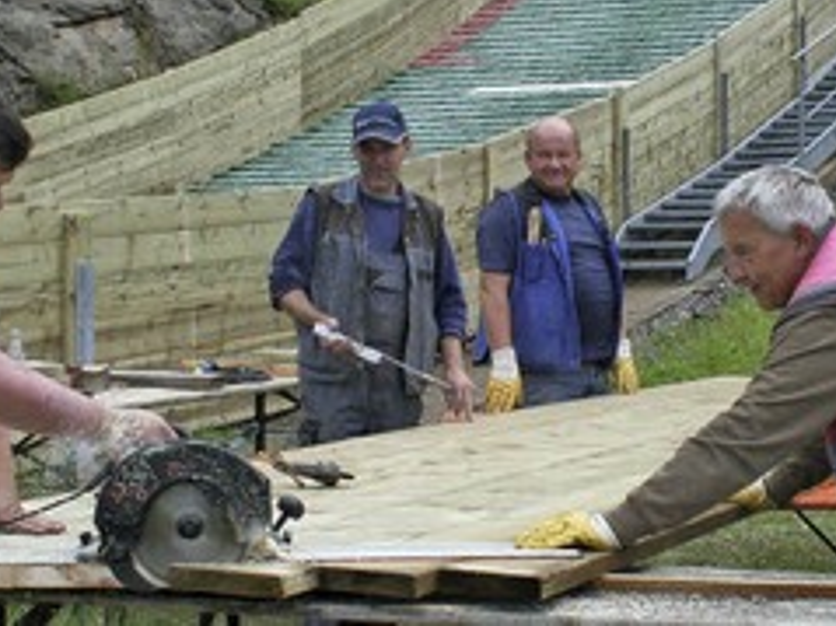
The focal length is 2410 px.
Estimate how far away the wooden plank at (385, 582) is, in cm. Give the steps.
Opposite edges: (317, 579), (438, 579)
Actual size ~ 24.9 cm
Size in the image = 438 - 317 = 121 px
Depth = focal length * actual size / size in the image = 2410 * 24.9 / 121 = 495.9 cm
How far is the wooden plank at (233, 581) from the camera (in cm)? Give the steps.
Opposite edges: (167, 581), (317, 581)
Actual size ~ 30.8 cm
Size in the image = 317 - 167 = 150 px
Depth = focal length * actual size / size in the image = 2410 * 30.8 / 150 = 494.9 cm
